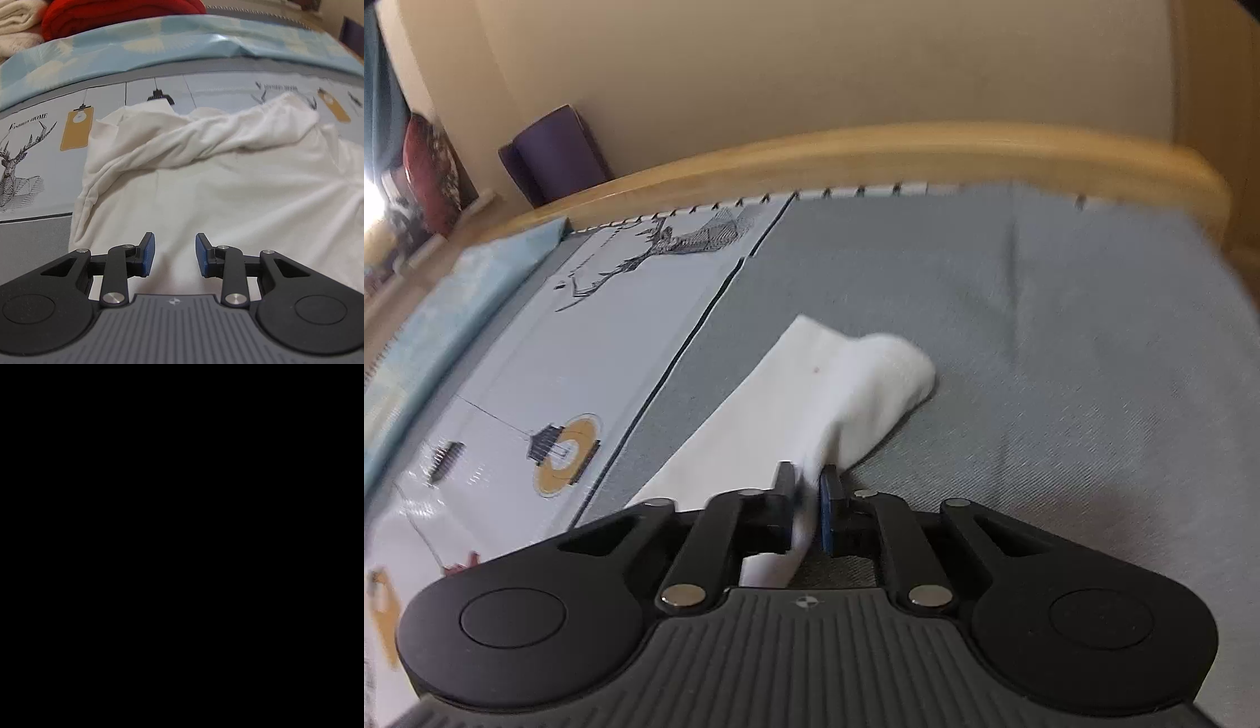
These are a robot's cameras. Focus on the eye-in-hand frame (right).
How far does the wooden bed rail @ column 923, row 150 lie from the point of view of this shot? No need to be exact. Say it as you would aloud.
three hundred twenty-six millimetres
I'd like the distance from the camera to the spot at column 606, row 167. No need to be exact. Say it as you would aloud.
nine hundred fifty-four millimetres
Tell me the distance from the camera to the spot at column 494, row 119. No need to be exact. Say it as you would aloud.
eight hundred two millimetres
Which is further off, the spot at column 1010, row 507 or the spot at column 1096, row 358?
the spot at column 1096, row 358
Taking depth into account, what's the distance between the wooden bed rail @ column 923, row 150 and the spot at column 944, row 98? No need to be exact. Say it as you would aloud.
three hundred eighty-three millimetres
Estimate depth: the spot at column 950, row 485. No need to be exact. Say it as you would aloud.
one hundred fifty-seven millimetres
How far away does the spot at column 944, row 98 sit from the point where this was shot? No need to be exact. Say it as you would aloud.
five hundred seventy millimetres
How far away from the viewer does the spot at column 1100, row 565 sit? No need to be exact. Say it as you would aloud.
fifty-six millimetres
